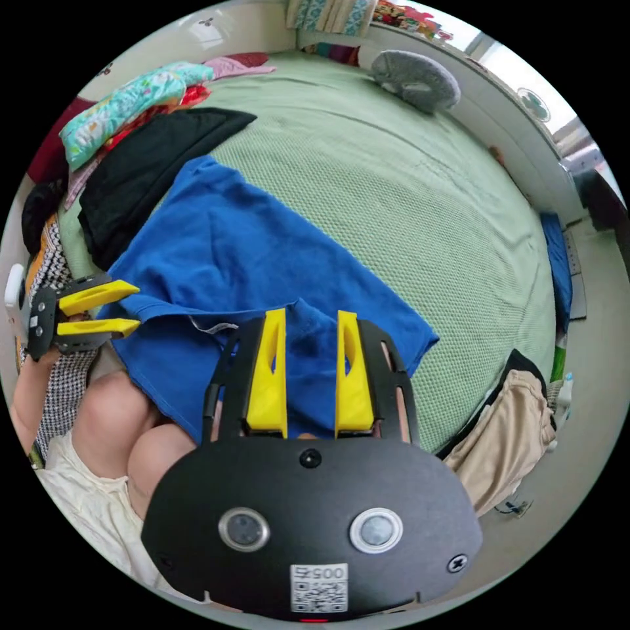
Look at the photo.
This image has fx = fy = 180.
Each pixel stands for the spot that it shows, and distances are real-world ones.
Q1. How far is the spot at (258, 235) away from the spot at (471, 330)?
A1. 348 millimetres

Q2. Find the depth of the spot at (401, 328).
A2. 206 millimetres

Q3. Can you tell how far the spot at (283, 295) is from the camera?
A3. 204 millimetres

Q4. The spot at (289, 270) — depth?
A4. 210 millimetres

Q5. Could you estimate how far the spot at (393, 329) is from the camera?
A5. 205 millimetres

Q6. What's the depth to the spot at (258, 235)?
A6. 209 millimetres

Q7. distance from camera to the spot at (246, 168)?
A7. 218 millimetres

